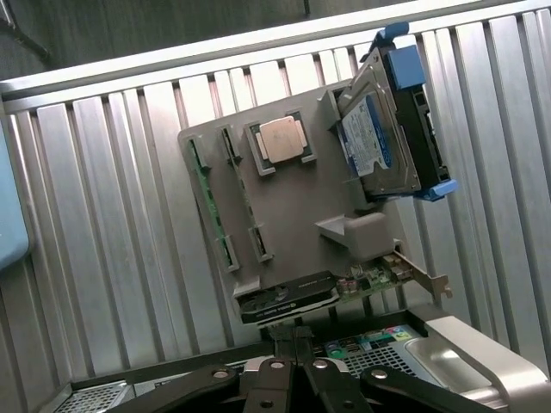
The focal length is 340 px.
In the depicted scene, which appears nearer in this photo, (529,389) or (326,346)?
(529,389)

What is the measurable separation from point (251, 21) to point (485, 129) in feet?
3.629

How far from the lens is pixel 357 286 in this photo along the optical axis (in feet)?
1.019

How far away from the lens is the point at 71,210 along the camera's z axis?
36.6 centimetres

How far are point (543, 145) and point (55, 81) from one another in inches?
21.98

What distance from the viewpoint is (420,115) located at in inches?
8.93

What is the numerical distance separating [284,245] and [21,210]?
0.273 m

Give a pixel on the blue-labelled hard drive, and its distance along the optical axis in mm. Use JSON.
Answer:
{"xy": [379, 143], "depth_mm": 269}

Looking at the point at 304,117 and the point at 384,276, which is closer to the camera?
the point at 384,276

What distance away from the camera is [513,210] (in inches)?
15.22

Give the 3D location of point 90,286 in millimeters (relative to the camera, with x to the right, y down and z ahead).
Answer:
(-201, 83, 367)

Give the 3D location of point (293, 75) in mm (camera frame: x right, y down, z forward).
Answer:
(20, -151, 378)

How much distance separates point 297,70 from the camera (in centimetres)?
37.9

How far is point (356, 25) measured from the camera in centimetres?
38.3

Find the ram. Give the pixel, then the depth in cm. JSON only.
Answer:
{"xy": [208, 202], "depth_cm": 34.5}

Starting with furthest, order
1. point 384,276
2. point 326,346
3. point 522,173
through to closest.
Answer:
1. point 522,173
2. point 326,346
3. point 384,276

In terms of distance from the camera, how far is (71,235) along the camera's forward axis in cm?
36.6

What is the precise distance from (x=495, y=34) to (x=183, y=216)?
0.413 metres

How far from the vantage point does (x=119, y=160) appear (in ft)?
1.217
